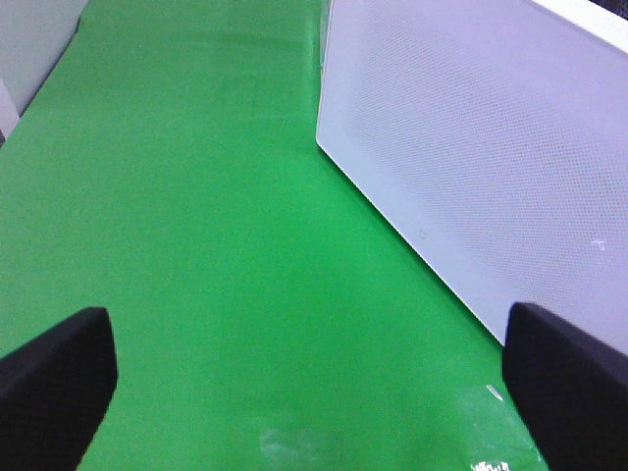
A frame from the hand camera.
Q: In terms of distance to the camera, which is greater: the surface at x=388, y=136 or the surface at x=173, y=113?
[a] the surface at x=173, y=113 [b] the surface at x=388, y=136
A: [a]
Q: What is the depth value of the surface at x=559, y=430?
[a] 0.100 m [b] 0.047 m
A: [a]
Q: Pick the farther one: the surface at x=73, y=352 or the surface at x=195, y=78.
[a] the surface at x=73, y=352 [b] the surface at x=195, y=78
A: [b]
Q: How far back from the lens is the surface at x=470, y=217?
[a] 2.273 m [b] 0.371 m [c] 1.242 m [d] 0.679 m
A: [b]
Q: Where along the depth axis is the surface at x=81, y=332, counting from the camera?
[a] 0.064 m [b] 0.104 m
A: [b]
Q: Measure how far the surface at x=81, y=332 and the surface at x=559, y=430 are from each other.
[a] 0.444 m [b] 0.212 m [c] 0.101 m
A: [c]
